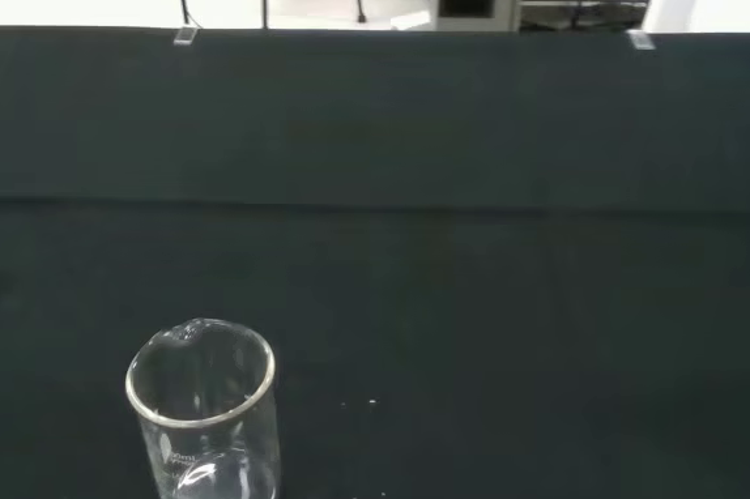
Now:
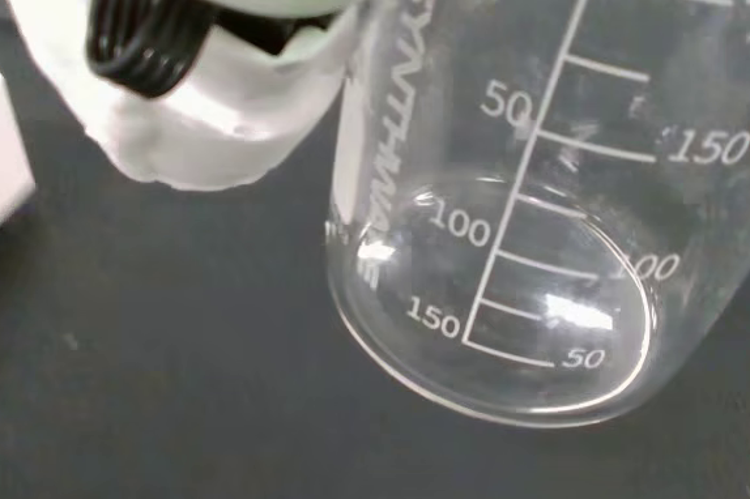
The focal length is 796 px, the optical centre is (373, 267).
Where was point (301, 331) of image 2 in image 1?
[116, 364]
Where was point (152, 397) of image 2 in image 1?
[38, 414]
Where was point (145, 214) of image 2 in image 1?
[18, 311]
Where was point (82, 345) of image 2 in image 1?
out of view
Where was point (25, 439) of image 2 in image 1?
out of view
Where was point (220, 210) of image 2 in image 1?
[63, 300]
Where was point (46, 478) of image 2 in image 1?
out of view
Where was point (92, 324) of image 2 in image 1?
out of view
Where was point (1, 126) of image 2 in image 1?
out of view
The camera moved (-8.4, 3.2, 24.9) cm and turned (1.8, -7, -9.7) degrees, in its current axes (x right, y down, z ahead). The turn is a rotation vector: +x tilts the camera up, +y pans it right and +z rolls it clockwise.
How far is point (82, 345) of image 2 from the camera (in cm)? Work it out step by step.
In image 1: out of view, so can't triangulate
Depth by eye ≈ 26.0 cm
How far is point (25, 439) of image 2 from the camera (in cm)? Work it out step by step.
In image 1: out of view, so can't triangulate
Depth by eye ≈ 23.2 cm
